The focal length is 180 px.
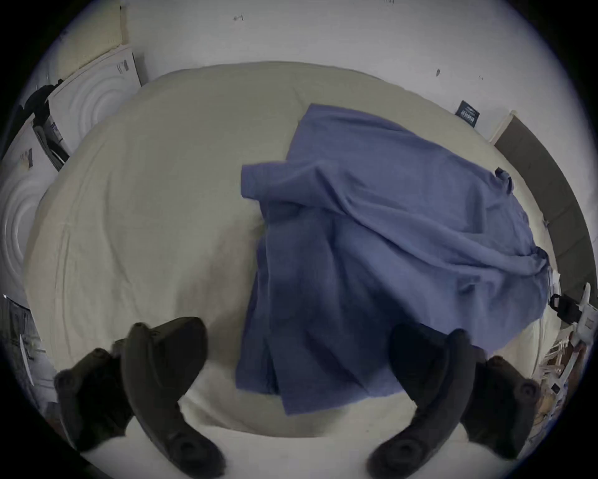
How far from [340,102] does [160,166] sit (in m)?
0.312

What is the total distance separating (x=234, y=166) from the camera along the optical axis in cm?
15.9

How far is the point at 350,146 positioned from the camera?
0.593 feet

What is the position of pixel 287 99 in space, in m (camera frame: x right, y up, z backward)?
(-0.021, 0.242, -0.241)

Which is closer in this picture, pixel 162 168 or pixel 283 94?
pixel 162 168

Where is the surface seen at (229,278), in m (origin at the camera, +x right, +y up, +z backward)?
(-0.049, -0.027, -0.118)

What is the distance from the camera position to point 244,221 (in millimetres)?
135

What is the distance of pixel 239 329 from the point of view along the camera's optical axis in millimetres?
105

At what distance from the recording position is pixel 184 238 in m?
0.125

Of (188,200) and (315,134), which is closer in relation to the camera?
(188,200)

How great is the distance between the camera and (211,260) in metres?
0.120

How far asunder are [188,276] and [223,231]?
4.4cm

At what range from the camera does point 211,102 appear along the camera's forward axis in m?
0.231

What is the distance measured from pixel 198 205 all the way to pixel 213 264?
0.058 meters

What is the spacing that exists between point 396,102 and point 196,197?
50.8 cm

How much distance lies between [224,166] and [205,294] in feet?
0.406

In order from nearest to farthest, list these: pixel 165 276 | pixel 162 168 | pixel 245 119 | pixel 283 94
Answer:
pixel 165 276 → pixel 162 168 → pixel 245 119 → pixel 283 94

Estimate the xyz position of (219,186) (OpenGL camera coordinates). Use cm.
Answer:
(-7.3, 4.9, -14.7)

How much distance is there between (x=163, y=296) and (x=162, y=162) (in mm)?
158

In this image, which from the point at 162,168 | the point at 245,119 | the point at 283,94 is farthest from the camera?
the point at 283,94

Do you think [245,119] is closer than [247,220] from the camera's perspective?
No

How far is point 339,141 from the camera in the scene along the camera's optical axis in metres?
0.183

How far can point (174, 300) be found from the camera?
0.352ft
